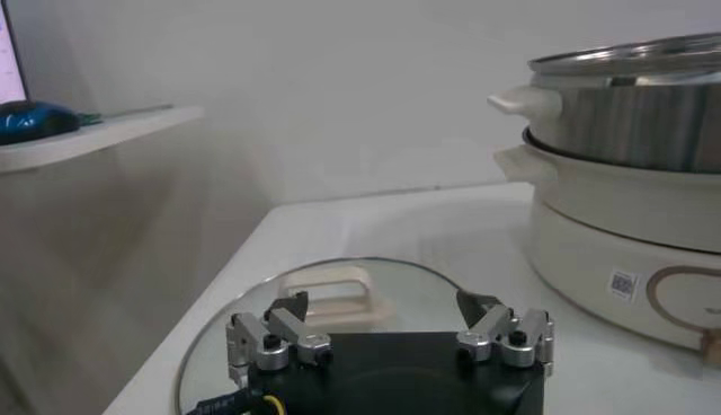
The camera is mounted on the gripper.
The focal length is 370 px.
* **distance from camera to point (624, 124):** 0.26 m.
* **point (624, 124) distance from point (647, 184):** 0.04 m.
* **point (571, 256) / point (456, 201) distance:** 0.31 m.
* **point (647, 184) depth:** 0.26 m.
